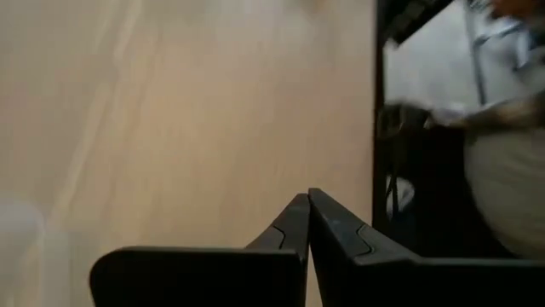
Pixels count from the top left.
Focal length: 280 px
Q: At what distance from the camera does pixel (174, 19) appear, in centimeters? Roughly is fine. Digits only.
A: 35
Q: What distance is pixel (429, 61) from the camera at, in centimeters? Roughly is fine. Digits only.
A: 123
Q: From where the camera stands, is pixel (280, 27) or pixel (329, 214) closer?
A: pixel (329, 214)
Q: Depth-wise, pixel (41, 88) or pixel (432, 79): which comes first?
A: pixel (41, 88)
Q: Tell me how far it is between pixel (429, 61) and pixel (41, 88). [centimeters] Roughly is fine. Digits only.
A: 139
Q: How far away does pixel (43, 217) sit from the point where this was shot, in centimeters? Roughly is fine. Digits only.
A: 24
